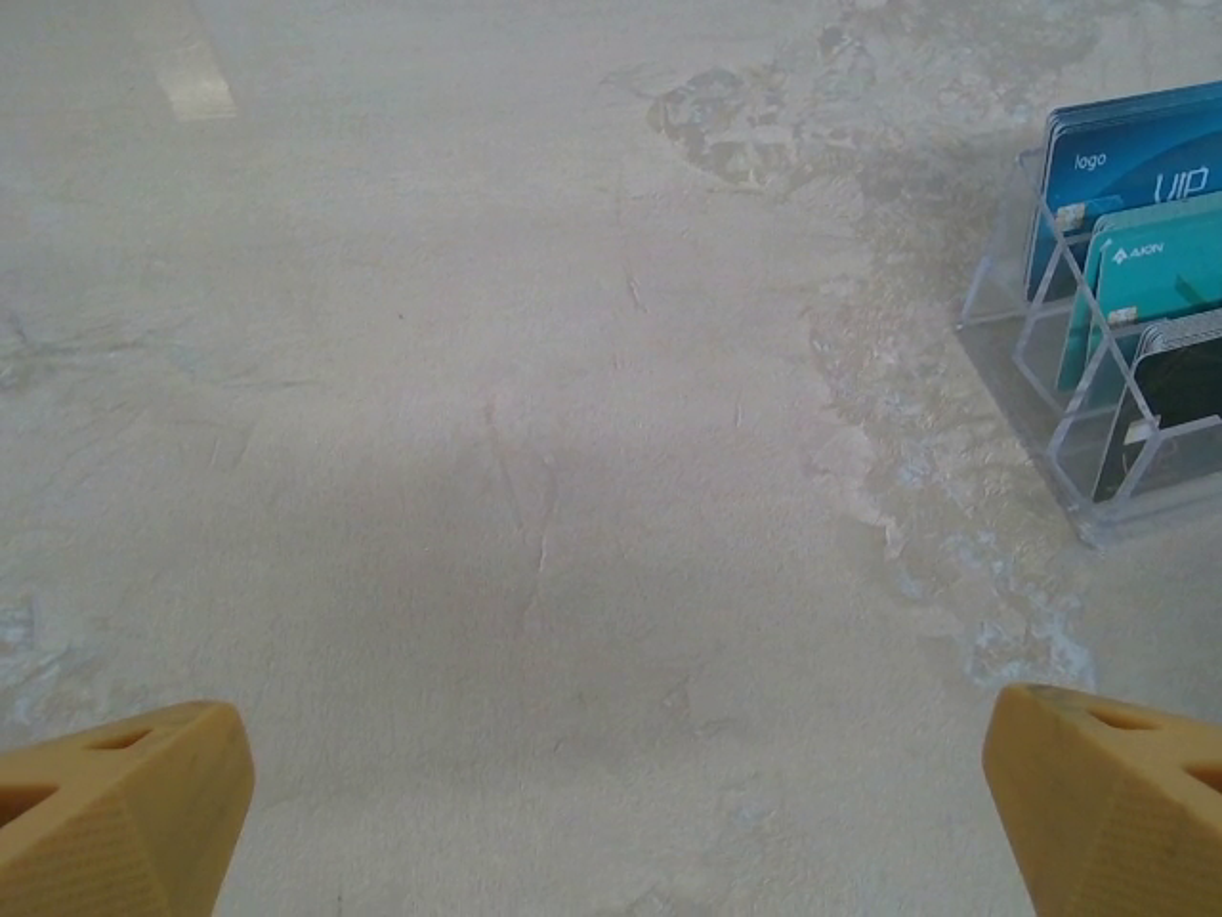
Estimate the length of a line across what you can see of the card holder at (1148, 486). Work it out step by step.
True size ≈ 11.9 cm
Opposite edges: (995, 230), (1176, 518)
Apparent size = √((1176 - 995)² + (518 - 230)²) = 340 px
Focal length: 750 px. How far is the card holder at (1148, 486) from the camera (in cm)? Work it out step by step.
Distance from the camera = focal length × true size / apparent size = 750 × 11.9 / 340 = 26.2 cm
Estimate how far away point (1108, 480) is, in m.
0.238
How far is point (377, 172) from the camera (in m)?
0.313
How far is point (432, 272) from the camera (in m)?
0.289
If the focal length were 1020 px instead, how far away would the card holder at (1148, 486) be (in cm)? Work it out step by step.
Distance from the camera = focal length × true size / apparent size = 1020 × 11.9 / 340 = 35.7 cm
